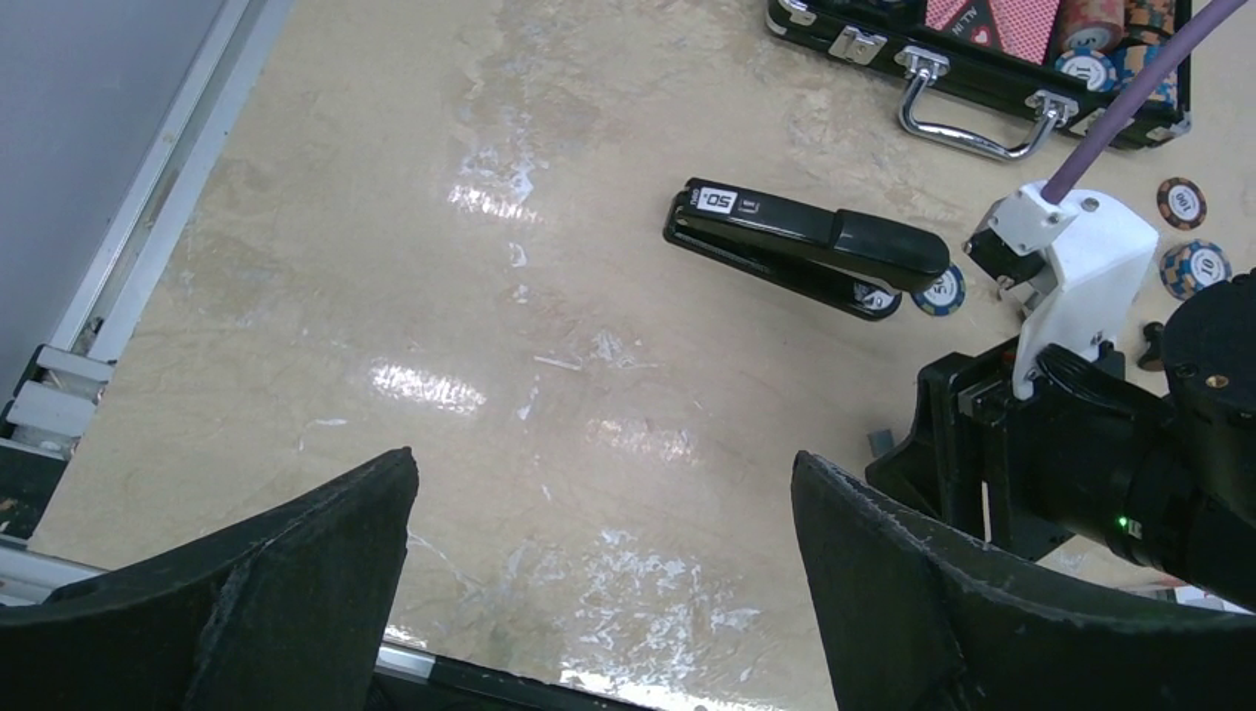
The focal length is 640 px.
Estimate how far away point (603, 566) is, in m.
0.339
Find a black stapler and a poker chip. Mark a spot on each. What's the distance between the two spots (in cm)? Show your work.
Black stapler: pixel (847, 258), depth ≈ 33.3 cm
Poker chip: pixel (948, 299), depth ≈ 40.5 cm
Gap in the image plane ≈ 9.0 cm
Depth gap = 40.5 - 33.3 = 7.2 cm
Total distance = √(gap in the image plane² + depth gap²) = √(9.0² + 7.2²) = 11.5 cm
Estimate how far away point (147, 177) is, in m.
0.343
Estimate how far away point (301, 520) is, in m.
0.099
